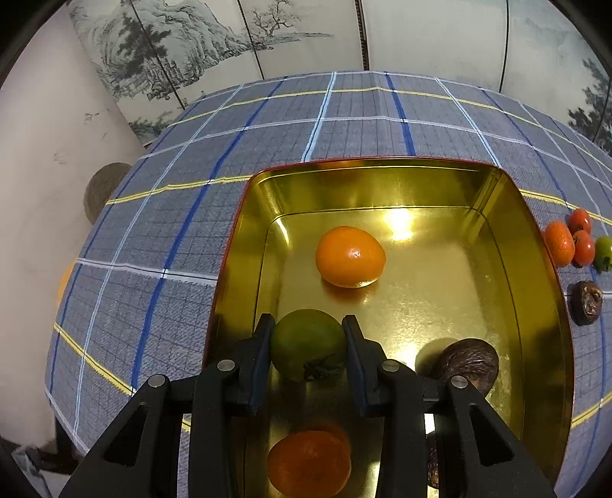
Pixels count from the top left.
Point (173, 336) has a depth from the camera of 15.0 centimetres.
Seen from the camera, the dark brown fruit at (467, 362) lies at a depth of 8.3 centimetres.
Looking through the camera, point (161, 286) is about 17.5 centimetres away.
The distance from the camera to the blue-grey checked tablecloth at (344, 123) is 24.5 centimetres.
Of the green tomato at (306, 343) and the gold metal tray at (245, 230), the more distant from the viewpoint is the gold metal tray.
Looking at point (184, 387) and point (124, 289), the camera sits closer to point (184, 387).
The dark brown fruit at (467, 362) and point (372, 285) are 7.5 centimetres apart.
